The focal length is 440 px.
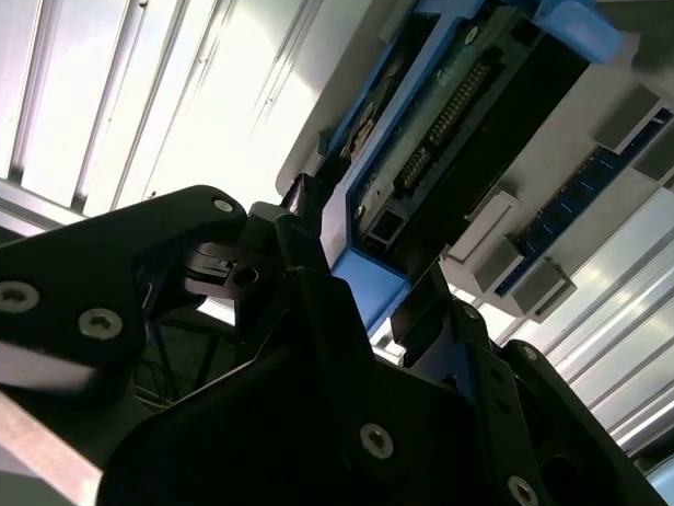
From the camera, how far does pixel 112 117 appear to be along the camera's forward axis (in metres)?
0.256

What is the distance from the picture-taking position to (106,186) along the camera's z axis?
27.8 centimetres

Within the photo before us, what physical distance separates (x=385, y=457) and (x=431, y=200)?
0.070 metres

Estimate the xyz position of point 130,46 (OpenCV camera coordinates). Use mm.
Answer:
(-114, -115, 238)

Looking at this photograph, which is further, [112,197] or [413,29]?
[112,197]

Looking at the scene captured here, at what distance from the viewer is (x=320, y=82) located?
0.247 meters

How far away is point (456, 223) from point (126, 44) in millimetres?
219

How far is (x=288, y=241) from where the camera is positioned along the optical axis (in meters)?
0.108

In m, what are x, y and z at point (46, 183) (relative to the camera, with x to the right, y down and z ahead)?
(-0.188, -0.045, 0.276)

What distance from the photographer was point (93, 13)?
229 mm

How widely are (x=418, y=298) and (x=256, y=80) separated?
0.174 metres

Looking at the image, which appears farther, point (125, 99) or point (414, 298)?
point (125, 99)

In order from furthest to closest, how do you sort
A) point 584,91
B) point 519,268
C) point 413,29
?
point 519,268, point 584,91, point 413,29

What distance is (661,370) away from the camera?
362 mm

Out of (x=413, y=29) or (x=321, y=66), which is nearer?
(x=413, y=29)

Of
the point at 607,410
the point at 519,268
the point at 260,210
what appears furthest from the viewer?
the point at 607,410

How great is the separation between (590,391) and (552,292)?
6.00 inches

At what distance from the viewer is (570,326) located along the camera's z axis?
338 mm

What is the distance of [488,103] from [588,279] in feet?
0.872

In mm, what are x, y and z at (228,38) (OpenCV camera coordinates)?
(-60, -117, 236)

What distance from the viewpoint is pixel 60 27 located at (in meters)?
0.232

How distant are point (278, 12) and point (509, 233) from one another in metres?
0.193

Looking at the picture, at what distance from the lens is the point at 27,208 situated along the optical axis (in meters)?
0.284
